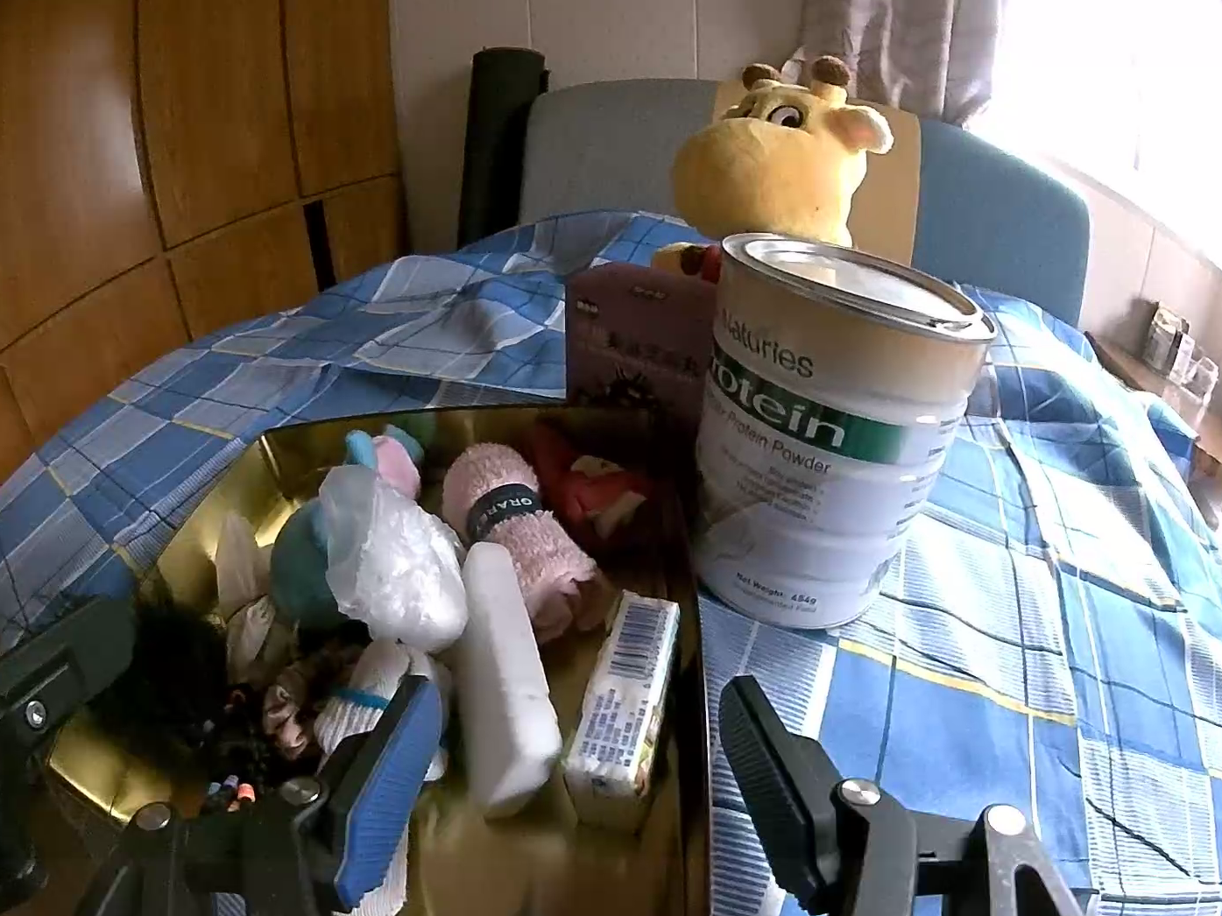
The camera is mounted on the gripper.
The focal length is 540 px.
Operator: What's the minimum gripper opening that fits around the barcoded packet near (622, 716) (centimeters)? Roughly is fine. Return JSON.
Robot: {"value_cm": 3}
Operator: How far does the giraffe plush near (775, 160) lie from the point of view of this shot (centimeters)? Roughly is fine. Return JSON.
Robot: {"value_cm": 20}
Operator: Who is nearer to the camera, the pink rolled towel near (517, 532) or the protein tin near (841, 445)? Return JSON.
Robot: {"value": "protein tin"}
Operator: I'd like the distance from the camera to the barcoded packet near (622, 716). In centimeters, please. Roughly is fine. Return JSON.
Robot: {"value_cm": 16}
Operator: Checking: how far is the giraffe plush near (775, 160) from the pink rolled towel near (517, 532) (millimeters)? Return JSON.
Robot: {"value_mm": 224}
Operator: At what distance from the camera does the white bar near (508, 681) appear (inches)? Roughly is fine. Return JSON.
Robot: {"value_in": 7}
